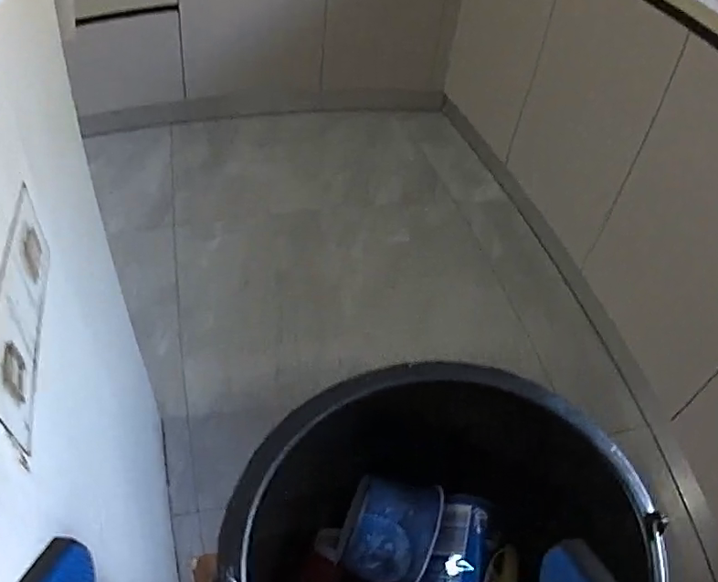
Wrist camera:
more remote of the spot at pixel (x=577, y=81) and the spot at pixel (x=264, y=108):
The spot at pixel (x=264, y=108).
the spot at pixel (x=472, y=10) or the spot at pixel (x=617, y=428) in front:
The spot at pixel (x=617, y=428).
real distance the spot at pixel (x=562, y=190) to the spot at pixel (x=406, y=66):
0.74 m.
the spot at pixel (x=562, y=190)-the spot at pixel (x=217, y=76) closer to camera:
The spot at pixel (x=562, y=190).
